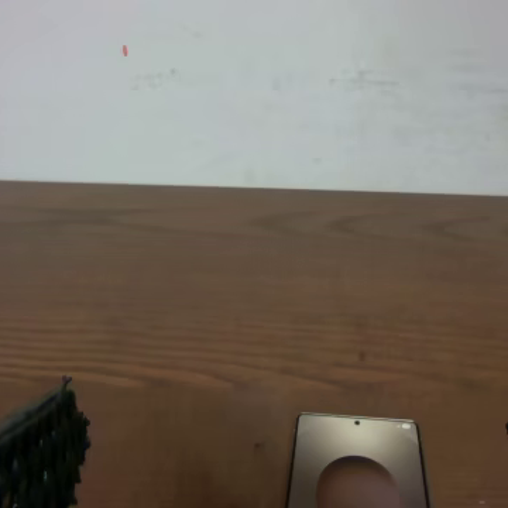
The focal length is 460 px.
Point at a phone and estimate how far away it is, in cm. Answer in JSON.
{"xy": [357, 463], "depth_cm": 26.8}
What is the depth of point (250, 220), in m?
0.534
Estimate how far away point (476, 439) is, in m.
0.289
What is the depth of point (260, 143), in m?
0.592
